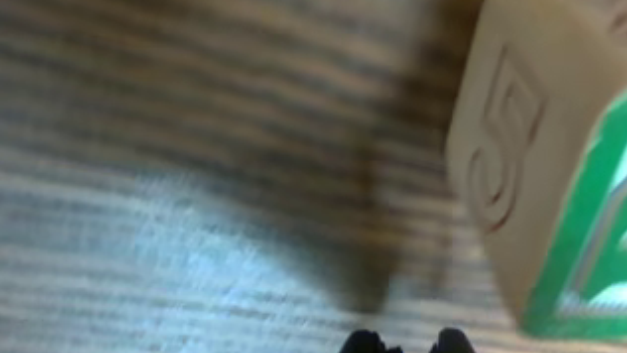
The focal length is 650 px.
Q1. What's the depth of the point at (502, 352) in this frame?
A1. 11.3cm

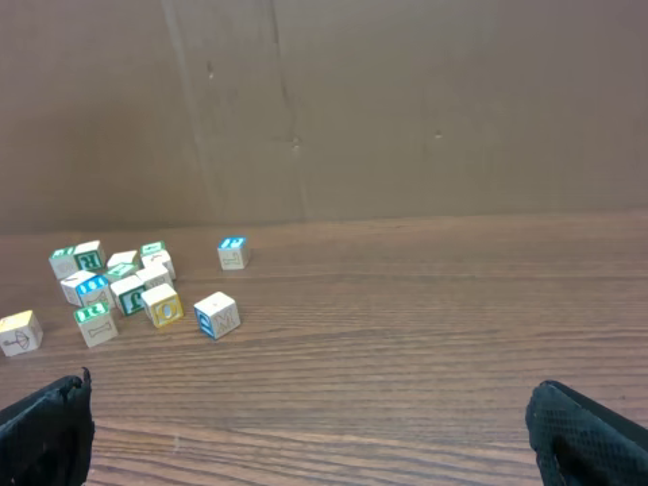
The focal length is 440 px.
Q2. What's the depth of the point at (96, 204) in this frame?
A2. 72.7cm

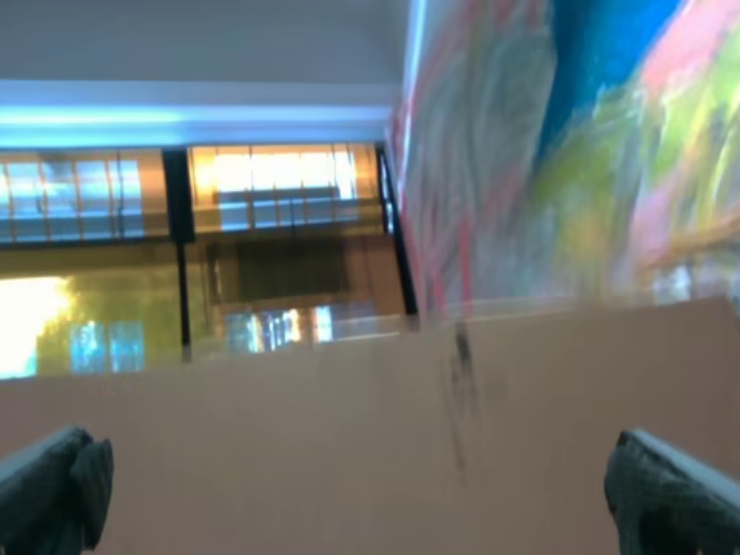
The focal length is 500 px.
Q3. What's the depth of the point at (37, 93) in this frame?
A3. 264.3cm

